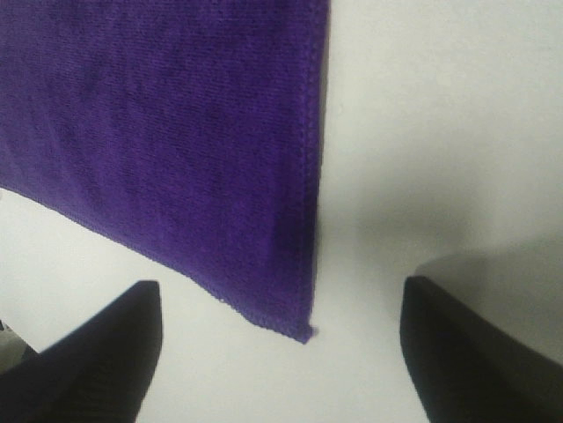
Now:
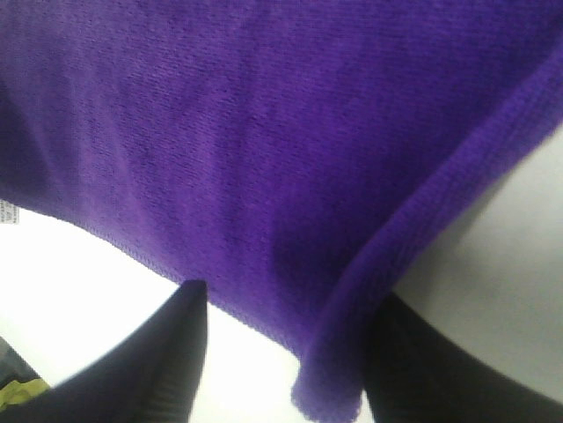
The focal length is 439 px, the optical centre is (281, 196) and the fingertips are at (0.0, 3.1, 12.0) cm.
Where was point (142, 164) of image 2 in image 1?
[68, 141]
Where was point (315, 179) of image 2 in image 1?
[171, 135]
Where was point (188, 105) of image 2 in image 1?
[90, 89]
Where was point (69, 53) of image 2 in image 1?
[12, 59]
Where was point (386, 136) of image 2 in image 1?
[203, 96]
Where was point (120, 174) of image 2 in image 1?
[56, 152]
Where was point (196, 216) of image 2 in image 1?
[107, 177]
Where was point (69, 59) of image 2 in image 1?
[12, 64]
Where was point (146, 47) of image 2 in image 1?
[59, 48]
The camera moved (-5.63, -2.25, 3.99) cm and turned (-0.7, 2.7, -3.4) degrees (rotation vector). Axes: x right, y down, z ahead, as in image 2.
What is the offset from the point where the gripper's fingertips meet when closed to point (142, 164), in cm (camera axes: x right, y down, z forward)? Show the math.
In image 1: (68, 141)
Lens distortion: small
Corrected for the turn = (68, 141) rotated by (0.7, -2.7, 3.4) degrees = (45, 121)
Shift in x = 45 - 142 = -97 px
Pixels from centre = 45 - 281 = -236 px
Depth = (focal length · move right - pixels from centre · move ahead) / shift = (439 · (-5.63) - (-236) · 3.99) / (-97) = (-2471.57 - (-941.64)) / (-97) = -1529.93 / (-97) = 15.8 cm
Right of the camera = (x - centre x) · depth / focal length = (142 - 281) · 15.8 / 439 = -5.0 cm
Down from the camera = (y - centre y) · depth / focal length = (164 - 196) · 15.8 / 439 = -1.2 cm
Offset = (right, down, depth) - fingertips = (-5.0, -1.2, 15.8) - (0.0, 3.1, 12.0) = (-5.0, -4.3, 3.8) cm
Would closing now pinch that exact spot? no
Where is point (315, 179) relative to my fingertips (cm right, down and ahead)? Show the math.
In image 1: (171, 135)
Lens distortion: small
Corrected for the turn = (171, 135) rotated by (0.7, -2.7, 3.4) degrees = (153, 122)
Shift in x = 153 - 315 = -162 px
Pixels from centre = 153 - 281 = -128 px
Depth = (focal length · move right - pixels from centre · move ahead) / shift = (439 · (-5.63) - (-128) · 3.99) / (-162) = (-2471.57 - (-510.72)) / (-162) = -1960.85 / (-162) = 12.1 cm
Right of the camera = (x - centre x) · depth / focal length = (315 - 281) · 12.1 / 439 = 0.9 cm
Down from the camera = (y - centre y) · depth / focal length = (179 - 196) · 12.1 / 439 = -0.5 cm
Offset = (right, down, depth) - fingertips = (0.9, -0.5, 12.1) - (0.0, 3.1, 12.0) = (0.9, -3.6, 0.1) cm
Would closing now pinch that exact spot? no
